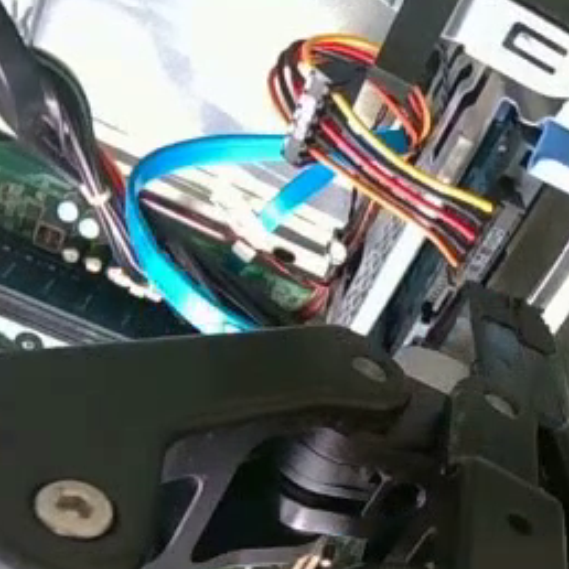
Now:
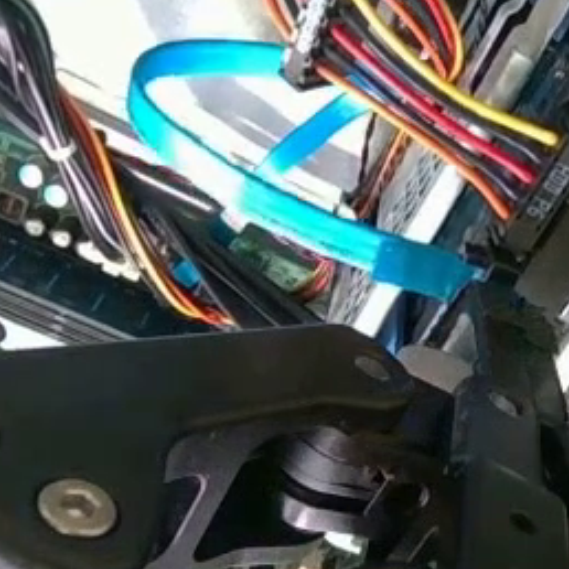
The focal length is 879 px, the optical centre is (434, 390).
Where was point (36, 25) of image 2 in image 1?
[78, 94]
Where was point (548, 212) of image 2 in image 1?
[487, 263]
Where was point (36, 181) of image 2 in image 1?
[72, 216]
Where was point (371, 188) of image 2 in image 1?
[357, 228]
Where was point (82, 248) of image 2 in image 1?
[112, 273]
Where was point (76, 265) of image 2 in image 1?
[106, 288]
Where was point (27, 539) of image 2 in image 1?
on the gripper
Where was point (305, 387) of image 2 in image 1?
on the gripper
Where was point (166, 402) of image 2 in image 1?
on the gripper
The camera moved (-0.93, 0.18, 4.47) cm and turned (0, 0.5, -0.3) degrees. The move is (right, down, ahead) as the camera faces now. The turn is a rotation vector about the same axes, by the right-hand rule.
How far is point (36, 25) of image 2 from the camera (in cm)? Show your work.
Same point in image 1: (78, 94)
Lens distortion: small
Corrected for the turn = (78, 94) rotated by (0, -0.5, 0.3) degrees = (71, 91)
Disparity in y = 91 - 25 = 66 px
Pixels from centre = 91 - 390 = -299 px
Depth = (focal length × move down - pixels from centre × move ahead) / disparity = (879 × 0.18 - (-299) × 4.47) / 66 = (158.22 - (-1336.53)) / 66 = 1494.75 / 66 = 22.6 cm
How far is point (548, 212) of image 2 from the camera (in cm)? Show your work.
Same point in image 1: (487, 263)
Lens distortion: small
Corrected for the turn = (487, 263) rotated by (0, -0.5, 0.3) degrees = (480, 263)
Disparity in x = 480 - 548 = -68 px
Pixels from centre = 480 - 434 = 46 px
Depth = (focal length × move right - pixels from centre × move ahead) / disparity = (879 × (-0.93) - 46 × 4.47) / (-68) = (-817.47 - 205.62) / (-68) = -1023.09 / (-68) = 15.0 cm
